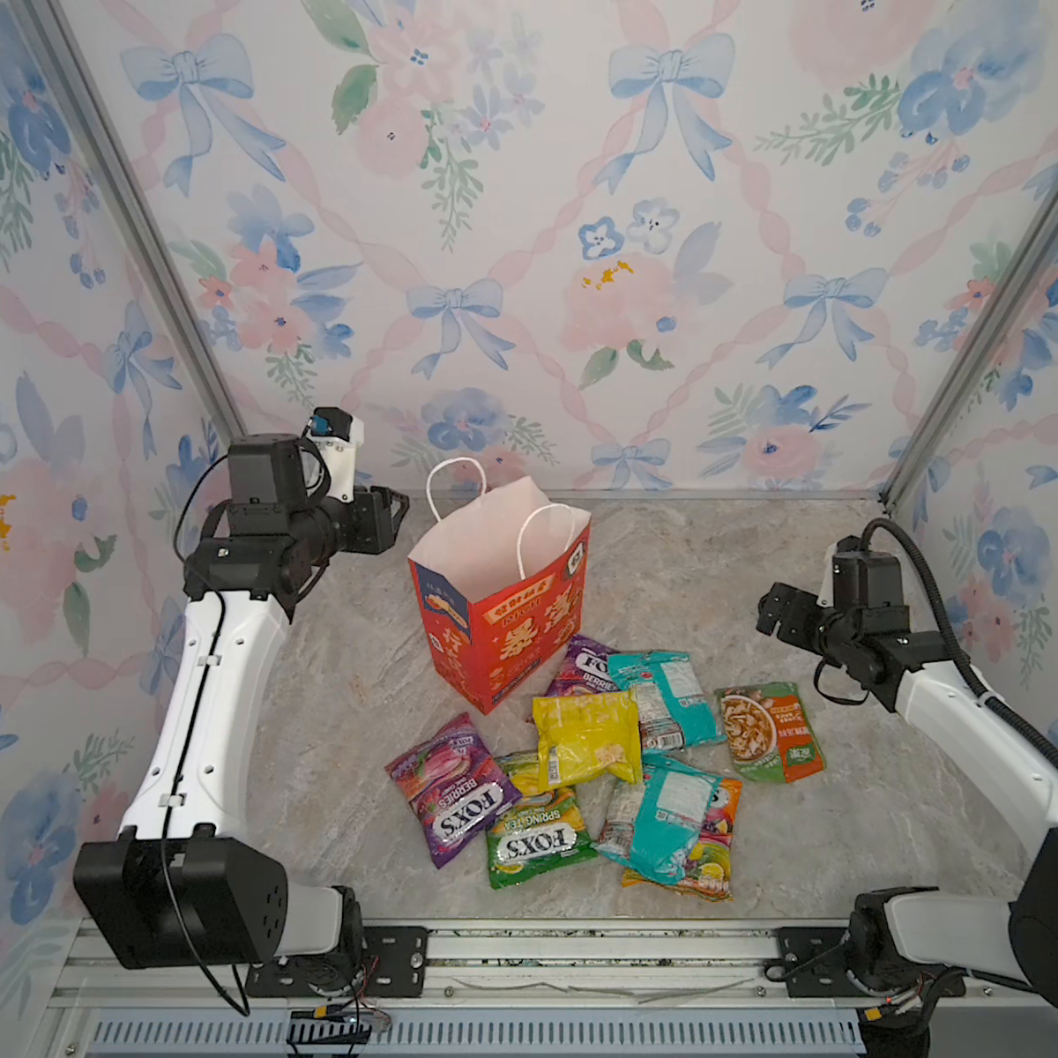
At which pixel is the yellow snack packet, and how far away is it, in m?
(580, 736), 0.872 m
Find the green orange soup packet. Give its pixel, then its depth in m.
(766, 731), 0.933 m
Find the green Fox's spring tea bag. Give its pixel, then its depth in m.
(537, 834), 0.824 m
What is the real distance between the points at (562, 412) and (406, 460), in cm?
30.4
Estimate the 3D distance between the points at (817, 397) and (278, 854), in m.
1.068
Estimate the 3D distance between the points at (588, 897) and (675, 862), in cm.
11.9
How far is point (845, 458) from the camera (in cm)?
121.2
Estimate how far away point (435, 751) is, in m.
0.885
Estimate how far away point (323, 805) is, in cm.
87.0
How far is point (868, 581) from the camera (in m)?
0.660
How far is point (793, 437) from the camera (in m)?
1.175
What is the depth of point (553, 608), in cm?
87.7
